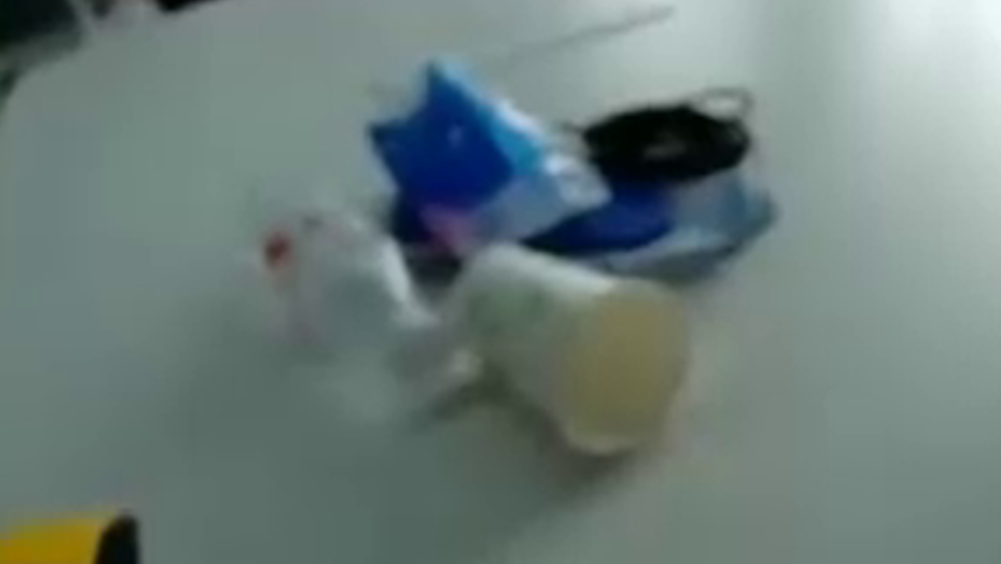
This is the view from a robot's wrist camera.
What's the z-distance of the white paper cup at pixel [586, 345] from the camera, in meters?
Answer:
0.250 meters
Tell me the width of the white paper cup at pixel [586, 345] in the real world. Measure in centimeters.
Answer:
5.4 centimeters
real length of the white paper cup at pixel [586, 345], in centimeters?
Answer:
9.2 centimeters
